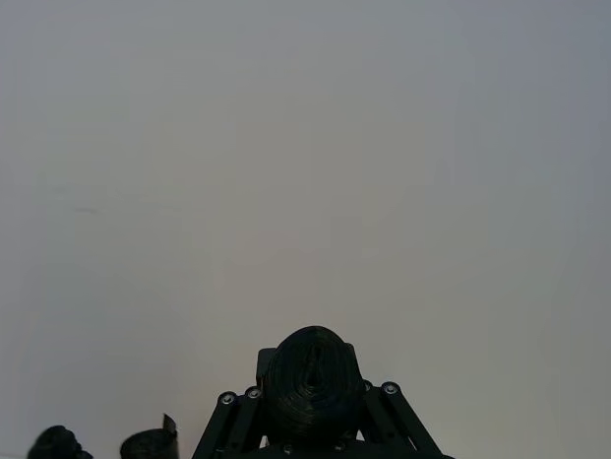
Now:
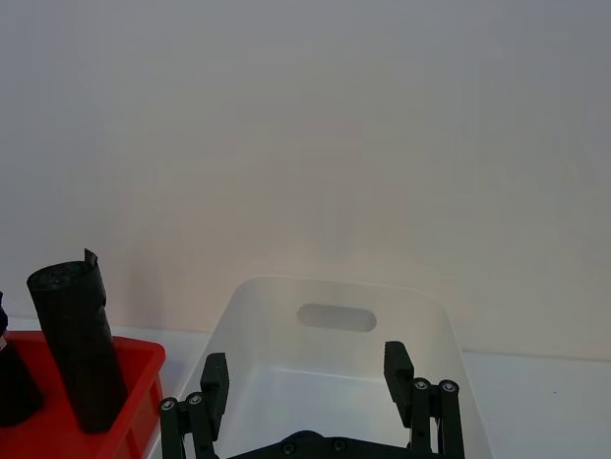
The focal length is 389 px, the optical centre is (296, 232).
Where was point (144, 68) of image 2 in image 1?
[228, 260]
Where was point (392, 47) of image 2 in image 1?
[431, 250]
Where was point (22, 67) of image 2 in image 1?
[134, 256]
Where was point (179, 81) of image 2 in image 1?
[255, 270]
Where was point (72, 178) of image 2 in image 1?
[156, 342]
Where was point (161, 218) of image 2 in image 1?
[228, 380]
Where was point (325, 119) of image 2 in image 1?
[376, 303]
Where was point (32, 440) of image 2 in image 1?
out of view
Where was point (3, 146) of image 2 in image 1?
[105, 314]
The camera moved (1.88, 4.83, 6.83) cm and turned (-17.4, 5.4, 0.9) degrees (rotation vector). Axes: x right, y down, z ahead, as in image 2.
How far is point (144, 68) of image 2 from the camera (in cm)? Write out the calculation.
Match in image 1: (228, 260)
Lens distortion: small
Corrected for the turn = (228, 260) rotated by (17.4, -5.4, -0.9) degrees = (187, 141)
Shift in y = 141 - 68 = 73 px
Pixels from centre = 141 - 232 = -91 px
Depth = (focal length * move down - pixels from centre * move ahead) / shift = (389 * 4.83 - (-91) * 6.83) / 73 = (1878.87 - (-621.53)) / 73 = 2500.4 / 73 = 34.3 cm
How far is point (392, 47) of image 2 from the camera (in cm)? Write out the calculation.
Match in image 1: (431, 250)
Lens distortion: small
Corrected for the turn = (431, 250) rotated by (17.4, -5.4, -0.9) degrees = (394, 129)
Shift in y = 129 - 47 = 82 px
Pixels from centre = 129 - 232 = -103 px
Depth = (focal length * move down - pixels from centre * move ahead) / shift = (389 * 4.83 - (-103) * 6.83) / 82 = (1878.87 - (-703.49)) / 82 = 2582.36 / 82 = 31.5 cm
